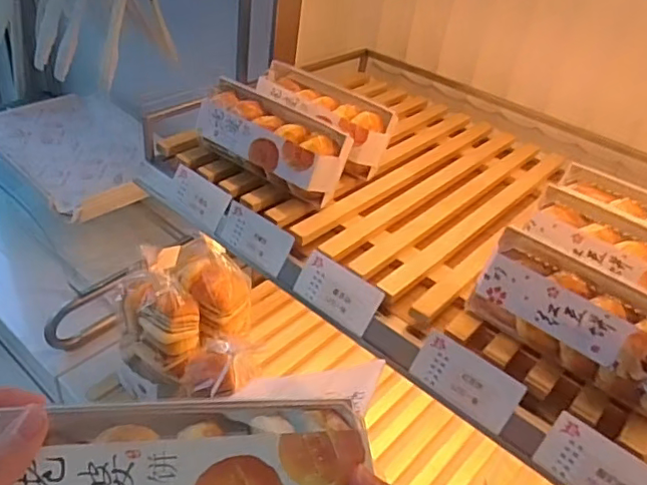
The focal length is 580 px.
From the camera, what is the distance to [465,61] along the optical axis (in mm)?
898

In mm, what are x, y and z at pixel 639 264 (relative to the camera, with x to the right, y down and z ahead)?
(277, 19, 529)

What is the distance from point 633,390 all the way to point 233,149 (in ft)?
1.46

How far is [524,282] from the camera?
0.48 metres

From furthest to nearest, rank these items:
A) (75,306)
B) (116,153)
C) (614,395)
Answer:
(116,153) → (75,306) → (614,395)

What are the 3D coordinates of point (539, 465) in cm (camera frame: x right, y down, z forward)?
(17.3, 18.0, 47.8)

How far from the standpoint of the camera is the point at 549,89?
84.8 cm

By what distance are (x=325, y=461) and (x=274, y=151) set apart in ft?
1.38

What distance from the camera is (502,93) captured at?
0.88m

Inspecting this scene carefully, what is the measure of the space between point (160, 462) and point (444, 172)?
601 millimetres

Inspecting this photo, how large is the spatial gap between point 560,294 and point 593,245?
0.10m

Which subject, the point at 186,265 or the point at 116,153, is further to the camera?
the point at 116,153

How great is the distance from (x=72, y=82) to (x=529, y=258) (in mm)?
1187

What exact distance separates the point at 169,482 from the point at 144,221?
3.201ft

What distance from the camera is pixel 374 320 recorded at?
552 mm

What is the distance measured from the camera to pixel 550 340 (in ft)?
1.63

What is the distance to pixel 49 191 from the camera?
102.2 cm

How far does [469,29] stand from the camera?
0.87 m

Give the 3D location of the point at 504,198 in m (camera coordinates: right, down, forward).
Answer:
(0.219, -0.053, 0.721)

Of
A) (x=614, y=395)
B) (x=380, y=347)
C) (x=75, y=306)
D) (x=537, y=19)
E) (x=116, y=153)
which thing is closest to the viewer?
(x=614, y=395)

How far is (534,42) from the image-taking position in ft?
2.70

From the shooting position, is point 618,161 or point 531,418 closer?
point 531,418

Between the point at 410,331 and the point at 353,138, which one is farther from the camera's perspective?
the point at 353,138
